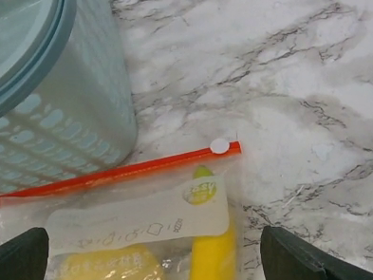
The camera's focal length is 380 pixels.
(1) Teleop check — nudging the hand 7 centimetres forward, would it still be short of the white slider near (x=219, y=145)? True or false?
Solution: True.
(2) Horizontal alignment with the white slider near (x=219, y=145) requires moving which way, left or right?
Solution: Right.
